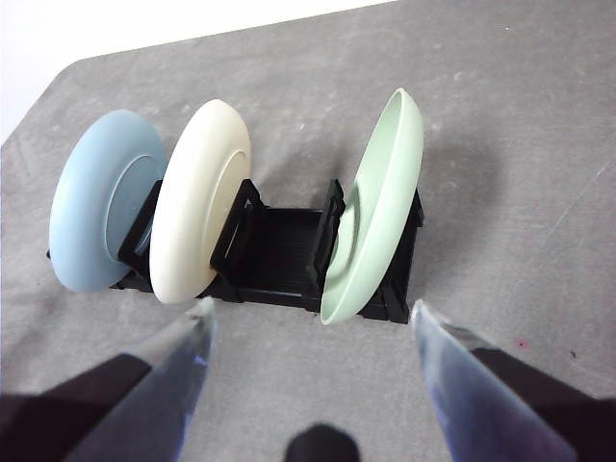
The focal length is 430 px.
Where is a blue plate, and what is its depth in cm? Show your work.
Pixel: (114, 166)
Edge pixels: (70, 289), (134, 113)
Apparent size = sqrt((134 - 70)^2 + (289 - 113)^2) = 187 px
Real size: about 19.0 cm
Distance from the camera = focal length * real size / apparent size = 430 * 19.0 / 187 = 43.7 cm
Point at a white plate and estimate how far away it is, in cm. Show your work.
Pixel: (208, 167)
Edge pixels: (164, 301), (230, 106)
Apparent size = sqrt((230 - 164)^2 + (301 - 106)^2) = 206 px
Real size: about 18.1 cm
Distance from the camera = focal length * real size / apparent size = 430 * 18.1 / 206 = 37.8 cm
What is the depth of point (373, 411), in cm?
36.2
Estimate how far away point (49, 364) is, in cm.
50.7
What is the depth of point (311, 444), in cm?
36.4
